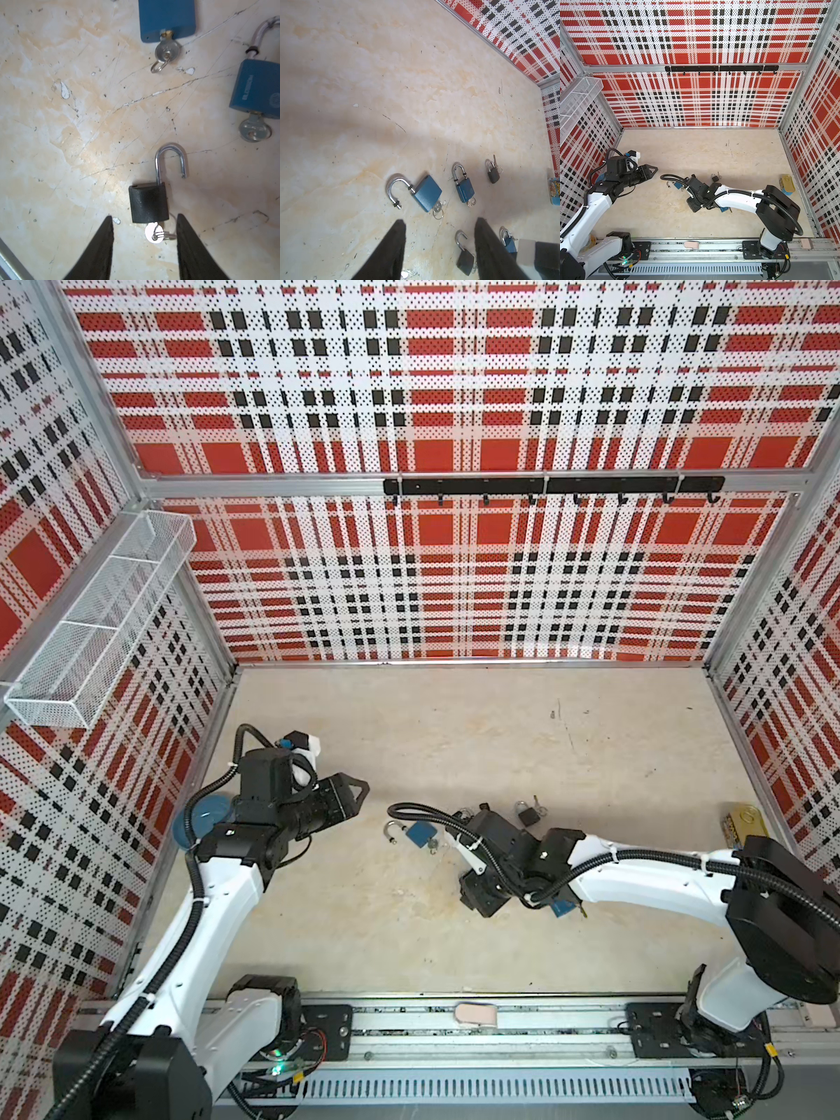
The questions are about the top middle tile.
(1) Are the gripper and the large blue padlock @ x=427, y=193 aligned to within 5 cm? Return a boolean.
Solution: false
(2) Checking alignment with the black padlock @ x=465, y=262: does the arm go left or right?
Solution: right
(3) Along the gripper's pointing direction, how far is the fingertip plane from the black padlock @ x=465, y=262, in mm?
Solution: 103 mm
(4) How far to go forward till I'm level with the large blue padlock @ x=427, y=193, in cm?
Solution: 13.9 cm
